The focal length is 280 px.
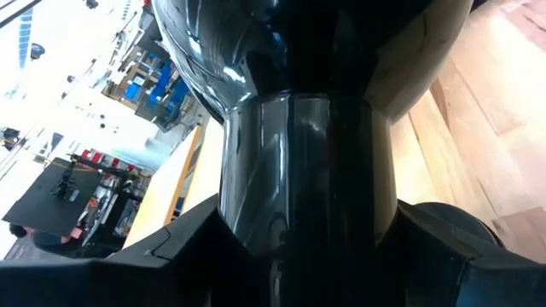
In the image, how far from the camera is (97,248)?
245.1cm

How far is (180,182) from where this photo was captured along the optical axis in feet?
5.088

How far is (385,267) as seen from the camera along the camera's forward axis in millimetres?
75

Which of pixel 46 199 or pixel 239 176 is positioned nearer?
pixel 239 176

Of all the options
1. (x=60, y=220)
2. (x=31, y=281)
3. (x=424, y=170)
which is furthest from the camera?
(x=60, y=220)

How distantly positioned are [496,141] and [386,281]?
0.393 meters

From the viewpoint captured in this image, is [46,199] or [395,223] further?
[46,199]

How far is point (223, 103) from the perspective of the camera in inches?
3.47

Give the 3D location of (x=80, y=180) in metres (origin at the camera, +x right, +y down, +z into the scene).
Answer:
(-1.929, 0.241, 2.708)

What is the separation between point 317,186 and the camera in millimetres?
71

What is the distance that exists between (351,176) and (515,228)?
0.347m

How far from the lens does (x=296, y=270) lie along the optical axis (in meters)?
0.069

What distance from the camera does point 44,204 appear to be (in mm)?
2405

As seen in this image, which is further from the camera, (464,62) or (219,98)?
(464,62)

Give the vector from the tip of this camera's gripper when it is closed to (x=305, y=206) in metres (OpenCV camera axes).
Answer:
(-0.002, -0.006, -0.039)

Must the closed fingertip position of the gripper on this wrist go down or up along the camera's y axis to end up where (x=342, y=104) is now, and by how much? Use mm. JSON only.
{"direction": "up", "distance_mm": 33}

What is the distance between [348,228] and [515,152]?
1.271 feet

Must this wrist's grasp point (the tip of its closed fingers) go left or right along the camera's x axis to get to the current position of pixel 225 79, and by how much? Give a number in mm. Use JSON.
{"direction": "left", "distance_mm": 25}

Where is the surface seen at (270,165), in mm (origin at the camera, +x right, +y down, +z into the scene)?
(-1, 2, 74)

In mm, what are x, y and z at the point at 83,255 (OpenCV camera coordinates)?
(-1681, 870, 2389)

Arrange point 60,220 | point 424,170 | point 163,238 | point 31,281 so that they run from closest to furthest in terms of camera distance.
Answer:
1. point 31,281
2. point 163,238
3. point 424,170
4. point 60,220

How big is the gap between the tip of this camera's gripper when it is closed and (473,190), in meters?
0.352

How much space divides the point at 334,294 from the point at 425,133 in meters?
0.461

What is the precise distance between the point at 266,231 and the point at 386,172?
39 millimetres

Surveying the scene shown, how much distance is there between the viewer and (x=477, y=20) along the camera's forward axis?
0.478 m

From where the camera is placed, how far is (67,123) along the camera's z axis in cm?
374.5

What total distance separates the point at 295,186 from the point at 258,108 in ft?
0.082
